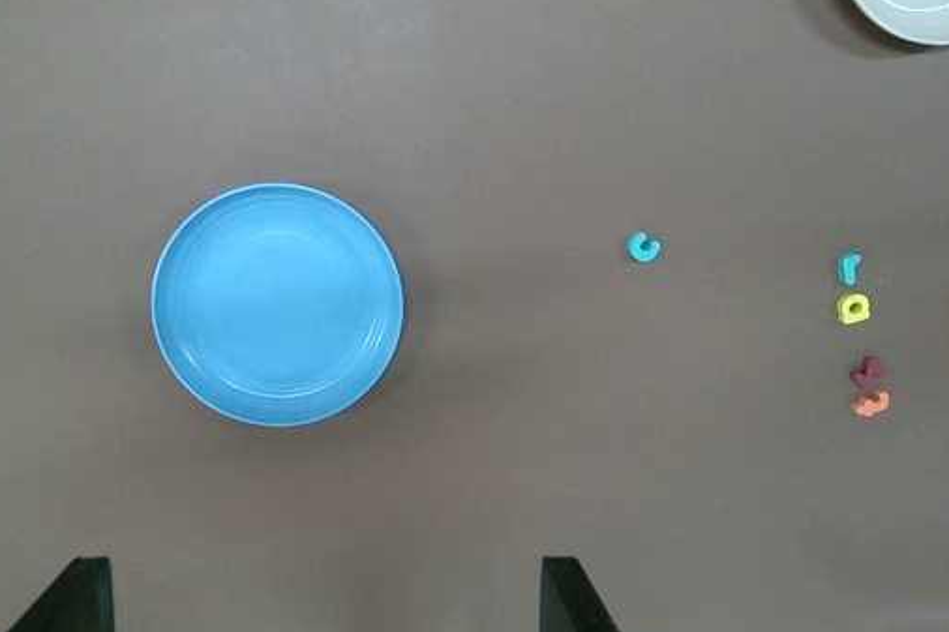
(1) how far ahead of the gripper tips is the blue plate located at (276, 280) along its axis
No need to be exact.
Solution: 43 centimetres
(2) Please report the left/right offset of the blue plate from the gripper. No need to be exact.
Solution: Left 7 centimetres
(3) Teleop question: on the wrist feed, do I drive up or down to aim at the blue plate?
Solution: Up
